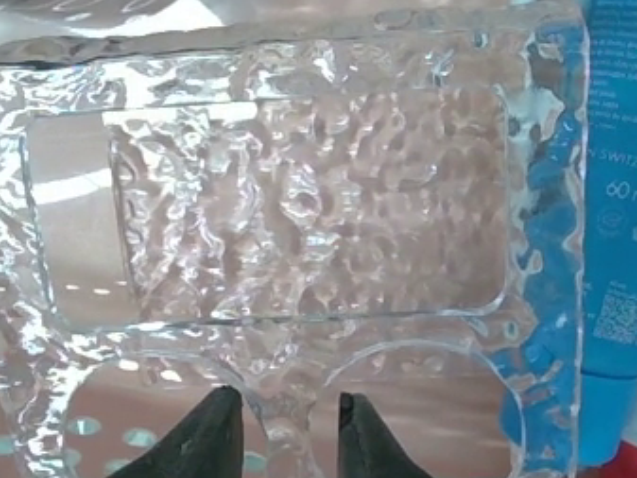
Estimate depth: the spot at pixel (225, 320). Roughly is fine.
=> Approximately 13 cm
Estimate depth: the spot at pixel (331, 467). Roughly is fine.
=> Approximately 14 cm
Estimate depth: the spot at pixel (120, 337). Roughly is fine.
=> Approximately 13 cm
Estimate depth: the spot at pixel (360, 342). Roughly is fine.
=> Approximately 13 cm
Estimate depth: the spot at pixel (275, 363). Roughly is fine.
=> Approximately 13 cm
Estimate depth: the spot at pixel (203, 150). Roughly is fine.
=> Approximately 12 cm
